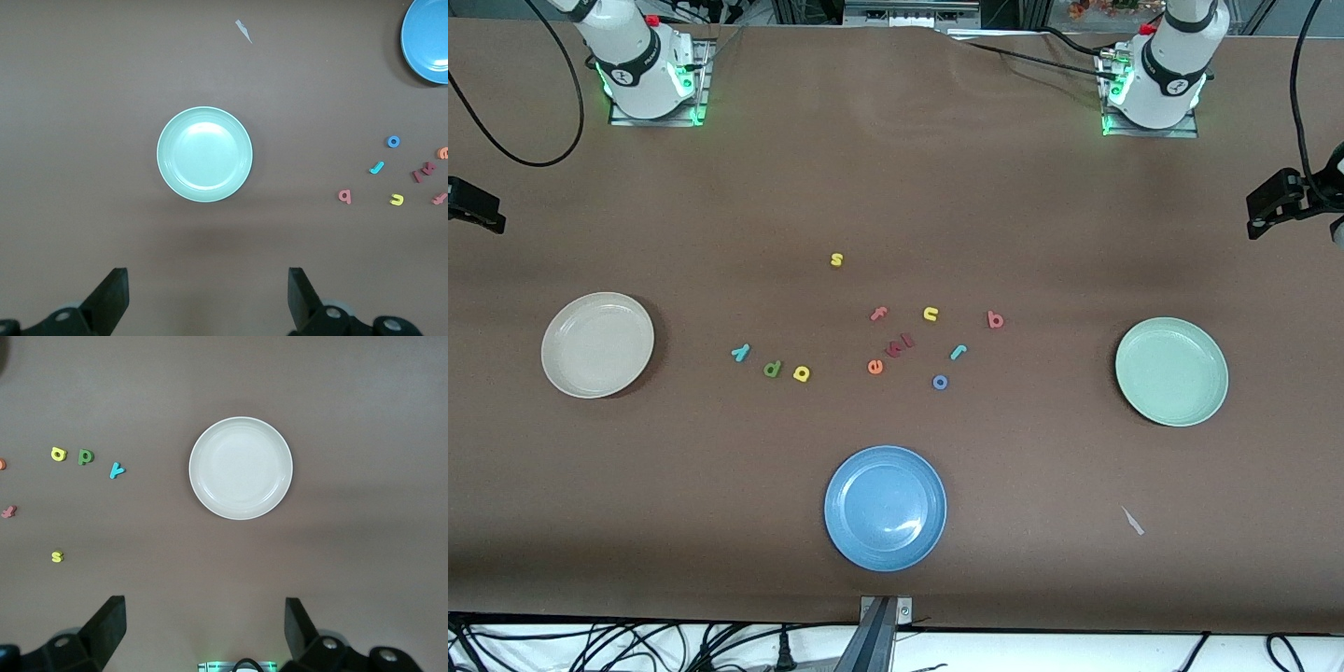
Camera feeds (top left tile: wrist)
Query: What's the camera depth reading for the spot at 208,239?
a. 233.4cm
b. 149.1cm
c. 60.9cm
d. 95.3cm
Result: c
Query: What's the depth of the green plate at 204,154 in this frame?
a. 17.3cm
b. 106.5cm
c. 31.7cm
d. 58.1cm
Result: d
Query: Give the depth of the spot at 306,113 relative to the camera.
a. 104.8cm
b. 57.5cm
Result: b
Query: Give the depth of the spot at 6,161 relative to the camera.
a. 141.4cm
b. 91.1cm
c. 58.7cm
Result: c
Query: Can you tell how far the spot at 234,236 is from the camera?
a. 568.7cm
b. 128.2cm
c. 270.0cm
d. 60.8cm
Result: d
Query: Find the depth of the spot at 174,189.
a. 27.8cm
b. 57.0cm
Result: b
